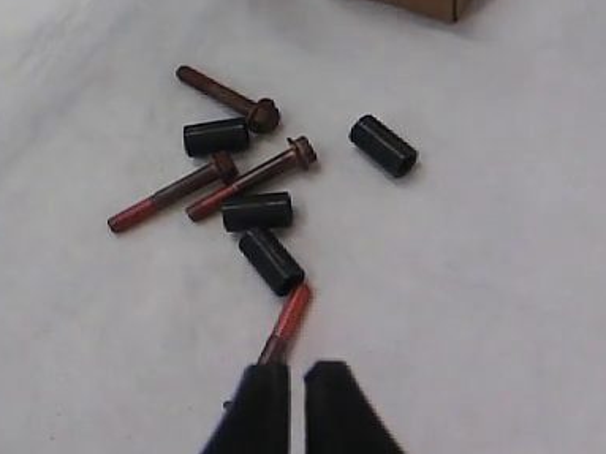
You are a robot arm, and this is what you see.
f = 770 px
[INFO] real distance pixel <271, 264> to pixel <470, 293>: 0.096 meters
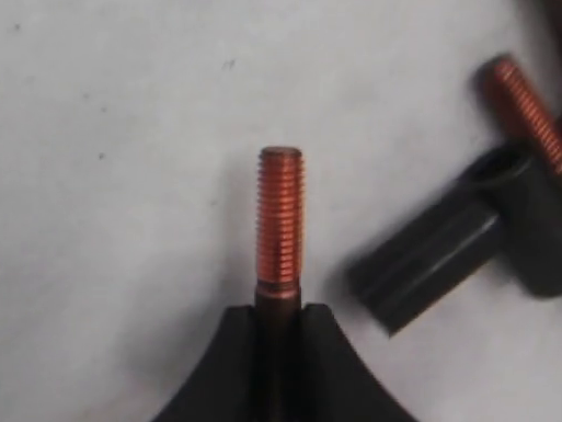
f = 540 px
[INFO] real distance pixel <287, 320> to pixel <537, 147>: 0.068 meters
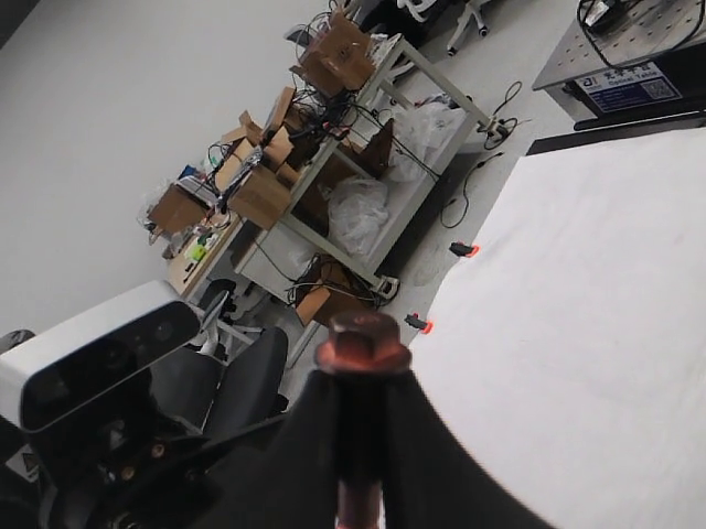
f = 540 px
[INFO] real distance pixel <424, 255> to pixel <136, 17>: 3.107 meters
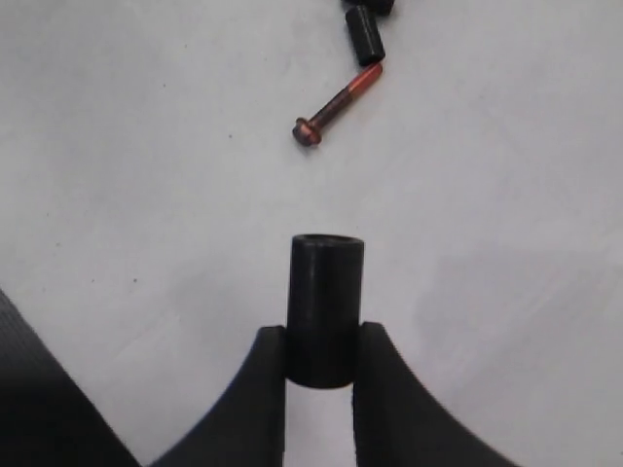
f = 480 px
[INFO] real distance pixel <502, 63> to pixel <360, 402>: 0.306 meters
